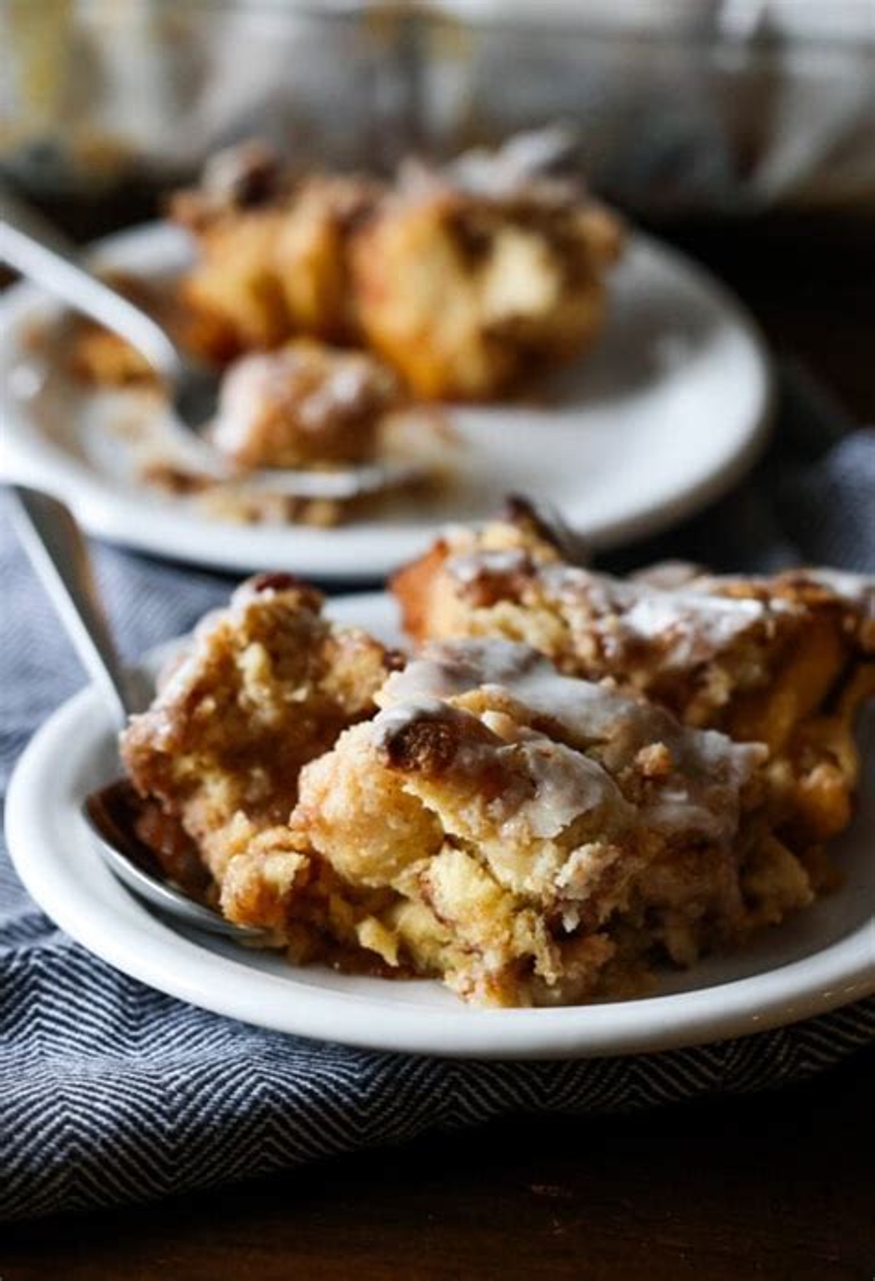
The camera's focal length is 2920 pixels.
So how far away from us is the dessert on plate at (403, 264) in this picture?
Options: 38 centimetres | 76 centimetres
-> 76 centimetres
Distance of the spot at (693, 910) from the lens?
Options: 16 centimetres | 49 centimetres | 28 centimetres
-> 49 centimetres
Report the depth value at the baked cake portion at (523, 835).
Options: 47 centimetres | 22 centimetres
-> 47 centimetres
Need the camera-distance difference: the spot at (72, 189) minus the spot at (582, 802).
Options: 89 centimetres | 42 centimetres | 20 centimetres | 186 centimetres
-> 42 centimetres
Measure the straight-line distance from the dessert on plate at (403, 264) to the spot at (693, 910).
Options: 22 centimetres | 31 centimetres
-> 31 centimetres
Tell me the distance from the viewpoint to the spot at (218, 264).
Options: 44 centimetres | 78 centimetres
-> 78 centimetres
